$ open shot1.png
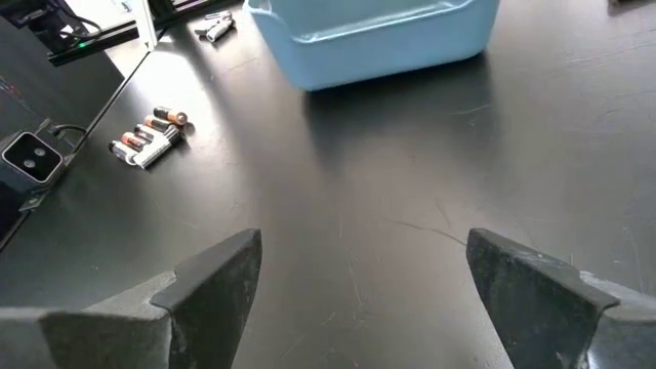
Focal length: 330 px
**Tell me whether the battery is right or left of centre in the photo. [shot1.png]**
left

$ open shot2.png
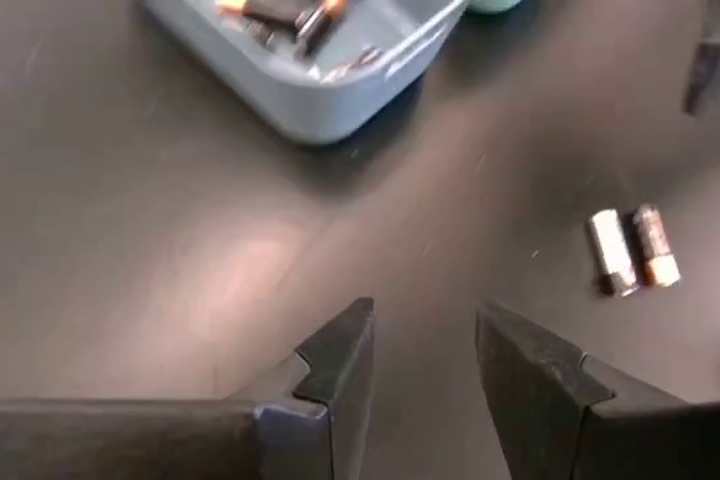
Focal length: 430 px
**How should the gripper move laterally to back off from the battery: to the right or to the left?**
left

